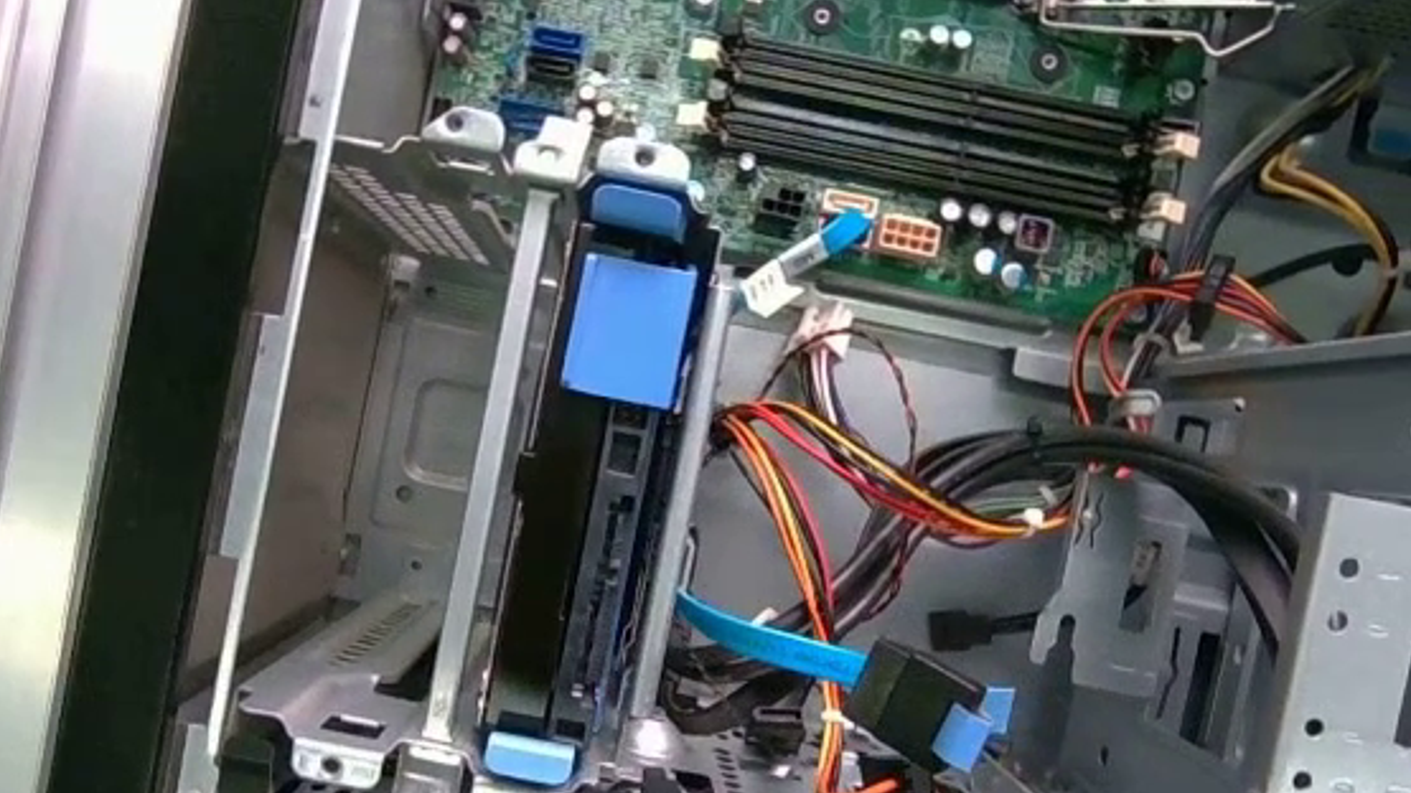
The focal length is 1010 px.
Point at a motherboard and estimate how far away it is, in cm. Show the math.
Pixel: (794, 6)
Edges: (436, 74), (1201, 74)
Size in the image = 1201 − 436 = 765 px
Real size ≈ 24.9 cm
Distance from the camera = focal length × real size ÷ size in the image = 1010 × 24.9 ÷ 765 = 32.9 cm
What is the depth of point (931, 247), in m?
0.319
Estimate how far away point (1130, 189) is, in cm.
31.6
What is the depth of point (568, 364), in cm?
18.8
